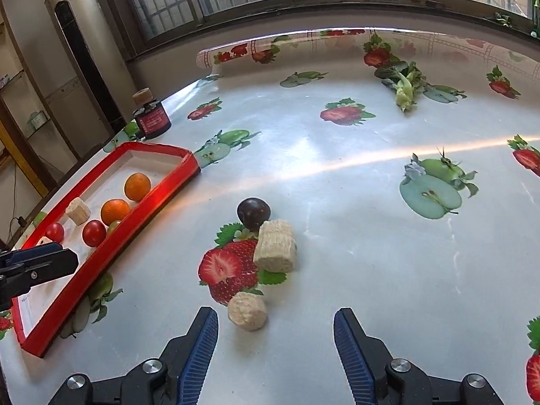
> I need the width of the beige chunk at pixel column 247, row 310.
Approx. 1 in.
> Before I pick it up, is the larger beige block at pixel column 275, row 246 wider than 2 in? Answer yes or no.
No.
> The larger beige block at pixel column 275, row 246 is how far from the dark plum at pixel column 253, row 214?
Approx. 2 in.
